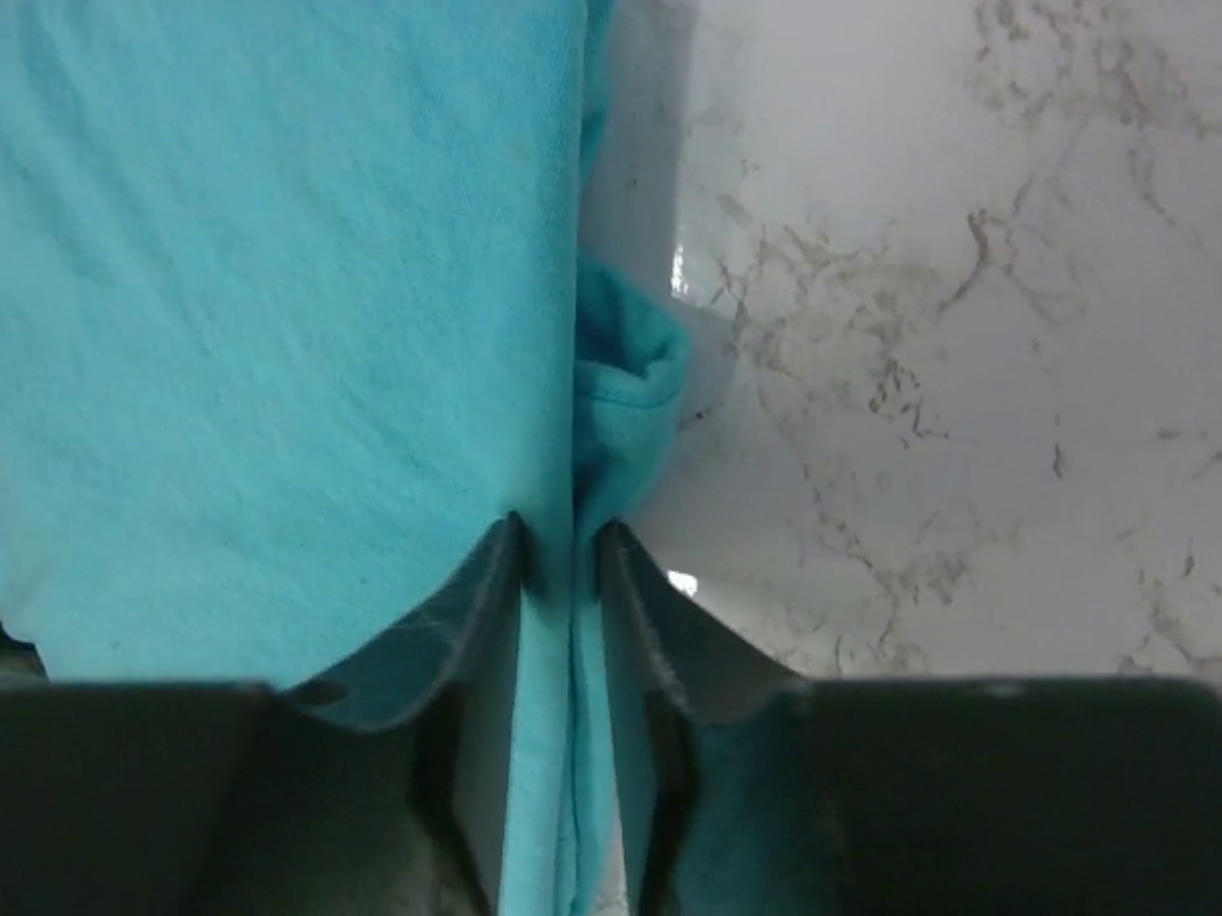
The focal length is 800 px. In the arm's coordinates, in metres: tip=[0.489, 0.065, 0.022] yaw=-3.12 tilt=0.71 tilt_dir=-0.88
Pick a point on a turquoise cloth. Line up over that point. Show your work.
Turquoise cloth: pixel (270, 329)
Where the gripper would land: (559, 542)
Error right in the picture: about -0.062 m
Error up in the picture: about 0.036 m
Picture right, in the arm's axes = (cos(yaw), sin(yaw)) = (cos(-3.12), sin(-3.12)) = (-1.000, -0.022)
Picture up, in the arm's axes = (-sin(yaw), cos(yaw)) = (0.022, -1.000)
Move = error right * picture right + error up * picture up = -0.062 * (-1.000, -0.022) + 0.036 * (0.022, -1.000) = (0.063, -0.035) m
Goal = tip + move = (0.489, 0.065) + (0.063, -0.035) = (0.552, 0.030) m
Distance to move = sqrt(0.063^2 + (-0.035)^2) = 0.072 m
Lined up before moving (within 0.02 m)? 0.072 >= 0.02, so no
